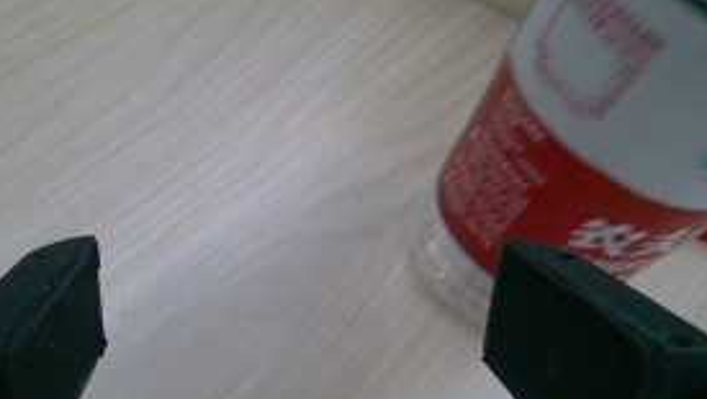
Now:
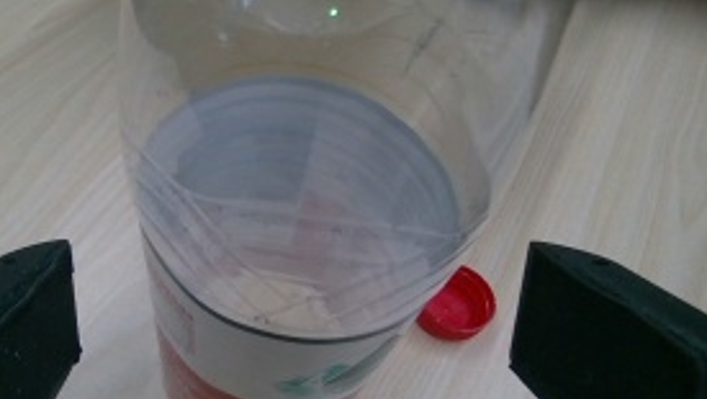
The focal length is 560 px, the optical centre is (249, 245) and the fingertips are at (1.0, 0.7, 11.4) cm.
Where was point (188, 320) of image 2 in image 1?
[648, 52]
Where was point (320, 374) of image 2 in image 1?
out of view
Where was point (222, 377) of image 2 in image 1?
[628, 145]
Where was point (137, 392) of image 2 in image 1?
[377, 236]
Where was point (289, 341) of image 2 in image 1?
out of view
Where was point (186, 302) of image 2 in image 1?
[670, 16]
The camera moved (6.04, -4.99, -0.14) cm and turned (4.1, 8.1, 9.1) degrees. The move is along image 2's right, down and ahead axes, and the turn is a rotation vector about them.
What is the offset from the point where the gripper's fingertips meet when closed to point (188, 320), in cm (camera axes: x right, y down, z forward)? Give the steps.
Match in image 1: (648, 52)
Lens distortion: small
With the camera's turn undone = (648, 52) rotated by (-4.1, -8.1, -9.1) degrees = (504, 61)
Disparity in x = 504 − 188 = 316 px
Pixels from centre = 504 − 249 = 255 px
Depth = (focal length × move right − pixels from centre × move ahead) / disparity = (560 × 6.04 − 255 × (-0.14)) / 316 = (3382.4 − (-35.7)) / 316 = 3418.1 / 316 = 10.8 cm
Right of the camera = (x − centre x) × depth / focal length = (188 − 249) × 10.8 / 560 = -1.2 cm
Down from the camera = (y − centre y) × depth / focal length = (320 − 245) × 10.8 / 560 = 1.4 cm
From the fingertips = (right, down, depth) − fingertips = (-1.2, 1.4, 10.8) − (1.0, 0.7, 11.4) = (-2.2, 0.7, -0.6) cm
Between the fingers? maybe
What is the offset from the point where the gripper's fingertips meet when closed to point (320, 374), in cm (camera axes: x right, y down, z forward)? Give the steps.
Match in image 1: out of view, so can't triangulate
Depth by eye ≈ 11.1 cm
Right of the camera = (x − centre x) × depth / focal length = (320 − 249) × 11.1 / 560 = 1.4 cm
Down from the camera = (y − centre y) × depth / focal length = (374 − 245) × 11.1 / 560 = 2.6 cm
From the fingertips = (right, down, depth) − fingertips = (1.4, 2.6, 11.1) − (1.0, 0.7, 11.4) = (0.4, 1.9, -0.3) cm
Between the fingers? maybe
